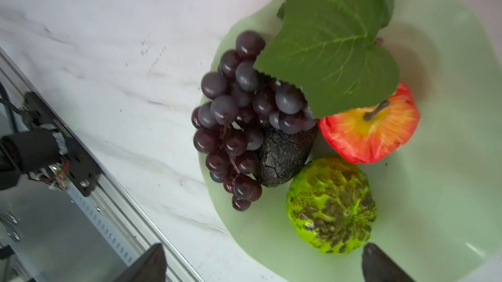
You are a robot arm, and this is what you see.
**Question:** Would turning the camera to the right make the mottled green fruit seen at (332, 206) drift toward the edge of the frame?
**Answer:** no

**Question:** For someone standing opposite the camera and facing it, is the red apple seen at (371, 135) to their right or left of the dark brown fruit seen at (283, 156)?
**Answer:** left

**Question:** If rows were numbered upward starting from the bottom edge, which of the mottled green fruit seen at (332, 206) or the red apple seen at (371, 135) would be in a higher-numbered row?
**Answer:** the red apple

